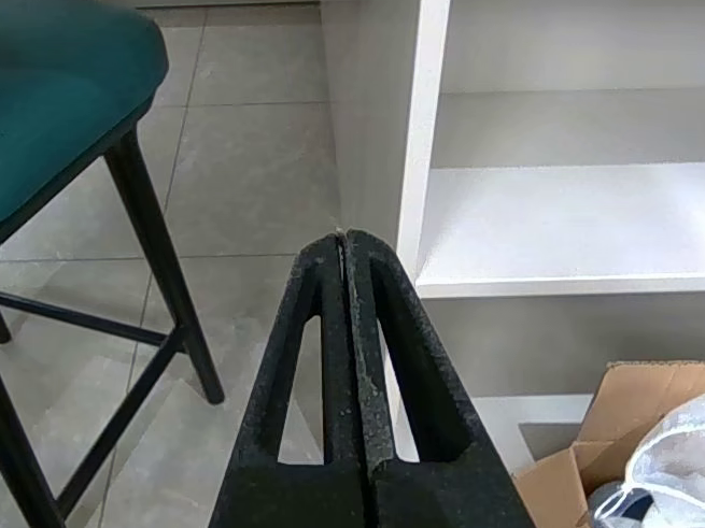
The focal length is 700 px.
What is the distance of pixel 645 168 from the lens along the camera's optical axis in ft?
2.379

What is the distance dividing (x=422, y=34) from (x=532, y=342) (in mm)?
658

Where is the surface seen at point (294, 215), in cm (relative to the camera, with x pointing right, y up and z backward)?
(-12.2, 9.8, -141.3)

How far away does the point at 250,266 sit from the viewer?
1291 mm

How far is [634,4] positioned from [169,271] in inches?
24.02

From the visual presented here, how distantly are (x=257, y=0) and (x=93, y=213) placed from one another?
3.611 ft

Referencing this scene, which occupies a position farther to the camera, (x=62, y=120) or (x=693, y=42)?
(x=693, y=42)

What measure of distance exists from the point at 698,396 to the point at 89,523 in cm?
74.2

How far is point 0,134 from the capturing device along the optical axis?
489 mm

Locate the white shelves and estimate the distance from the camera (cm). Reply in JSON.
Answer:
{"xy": [672, 211], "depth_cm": 67.5}

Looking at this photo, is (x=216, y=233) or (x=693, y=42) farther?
(x=216, y=233)

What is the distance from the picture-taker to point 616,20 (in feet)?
2.631

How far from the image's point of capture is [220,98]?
175.3 cm

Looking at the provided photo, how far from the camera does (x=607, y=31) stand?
80.9 centimetres

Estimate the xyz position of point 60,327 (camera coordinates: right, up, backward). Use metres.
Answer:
(-0.507, -0.110, -1.157)

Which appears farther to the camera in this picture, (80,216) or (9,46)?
(80,216)

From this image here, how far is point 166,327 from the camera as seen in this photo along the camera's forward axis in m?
1.165

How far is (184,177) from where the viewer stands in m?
1.504
